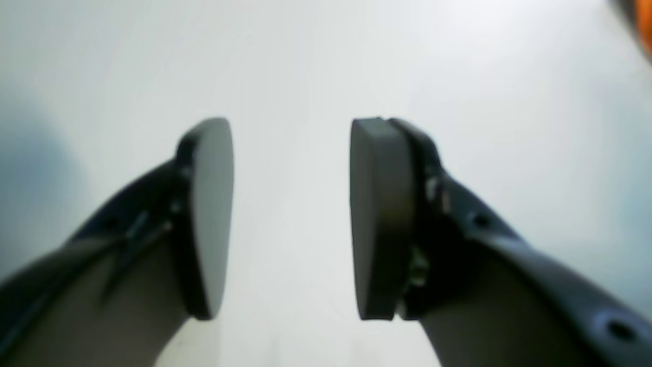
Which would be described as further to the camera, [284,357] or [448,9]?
[448,9]

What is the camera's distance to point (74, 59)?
228mm

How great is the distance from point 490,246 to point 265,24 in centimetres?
21.2

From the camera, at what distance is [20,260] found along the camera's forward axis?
0.192 meters

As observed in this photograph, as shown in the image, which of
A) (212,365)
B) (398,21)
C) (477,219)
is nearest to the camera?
(477,219)

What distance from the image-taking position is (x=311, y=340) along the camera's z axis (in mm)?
207

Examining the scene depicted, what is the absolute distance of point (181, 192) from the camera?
89 millimetres

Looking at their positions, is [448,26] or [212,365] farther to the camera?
[448,26]

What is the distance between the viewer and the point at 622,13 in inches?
12.16

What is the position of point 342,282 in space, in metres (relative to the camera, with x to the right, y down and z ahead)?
(0.007, 0.046, 0.218)

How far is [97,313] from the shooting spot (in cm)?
6.9

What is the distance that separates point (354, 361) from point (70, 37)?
210 mm

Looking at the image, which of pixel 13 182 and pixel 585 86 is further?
pixel 585 86

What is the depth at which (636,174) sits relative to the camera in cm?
26.9

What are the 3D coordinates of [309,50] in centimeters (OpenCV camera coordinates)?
(-1.0, -7.3, 25.6)

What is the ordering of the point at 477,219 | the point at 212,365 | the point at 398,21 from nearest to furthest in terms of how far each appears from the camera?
the point at 477,219
the point at 212,365
the point at 398,21

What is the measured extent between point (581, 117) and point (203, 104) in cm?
21.1

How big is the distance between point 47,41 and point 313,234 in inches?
6.49

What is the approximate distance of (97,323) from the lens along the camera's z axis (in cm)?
6.9

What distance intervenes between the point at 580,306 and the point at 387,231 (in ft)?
0.112

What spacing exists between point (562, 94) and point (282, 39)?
0.164 meters

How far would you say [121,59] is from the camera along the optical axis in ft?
0.762

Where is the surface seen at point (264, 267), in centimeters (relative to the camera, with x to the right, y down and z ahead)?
(-2.9, 3.8, 21.4)
